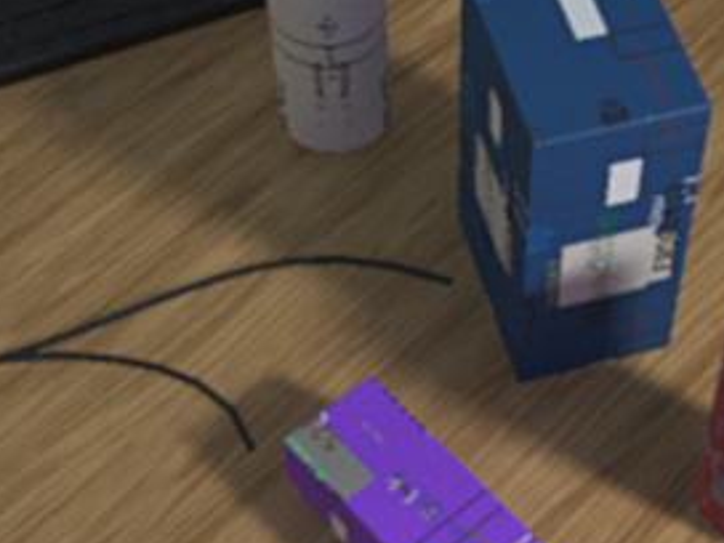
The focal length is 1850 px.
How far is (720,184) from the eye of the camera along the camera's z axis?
86.9cm

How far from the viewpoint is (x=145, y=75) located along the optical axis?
0.921 meters

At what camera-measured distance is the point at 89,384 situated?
0.817 metres

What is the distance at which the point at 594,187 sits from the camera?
2.313 ft

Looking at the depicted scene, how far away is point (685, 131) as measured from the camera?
0.691 m

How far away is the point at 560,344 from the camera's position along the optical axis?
31.11 inches
